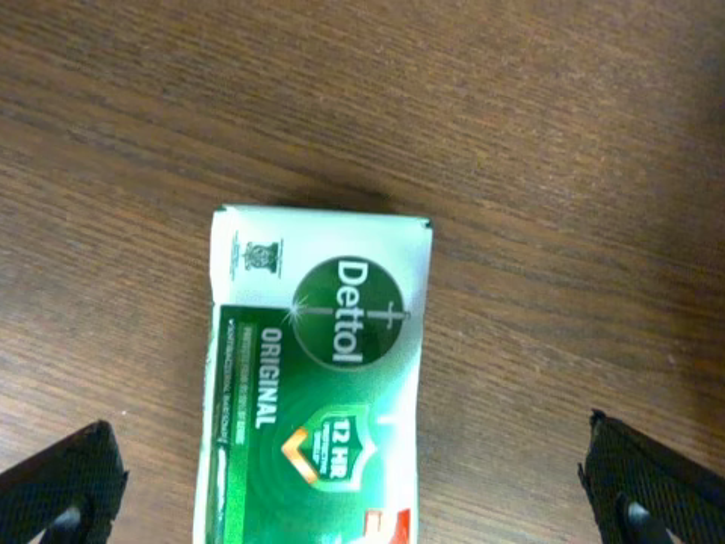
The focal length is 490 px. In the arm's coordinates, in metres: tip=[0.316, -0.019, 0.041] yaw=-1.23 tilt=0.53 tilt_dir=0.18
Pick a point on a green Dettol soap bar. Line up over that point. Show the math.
Green Dettol soap bar: pixel (307, 463)
Spot straight below the gripper: (345, 420)
Gap right in the image ≈ -0.009 m
Gap up in the image ≈ -0.010 m
Image right, in the arm's axes = (cos(yaw), sin(yaw)) = (cos(-1.23), sin(-1.23)) = (0.334, -0.942)
Image up, in the arm's axes = (-sin(yaw), cos(yaw)) = (0.942, 0.334)
Move = gap right × image right + gap up × image up = -0.009 × (0.334, -0.942) + (-0.010) × (0.942, 0.334) = (-0.012, 0.005) m
Goal = tip + move = (0.316, -0.019) + (-0.012, 0.005) = (0.304, -0.014) m
Distance to move = √((-0.012)² + 0.005²) = 0.013 m
Lined up already (within 0.02 m)? 0.013 < 0.02, so yes
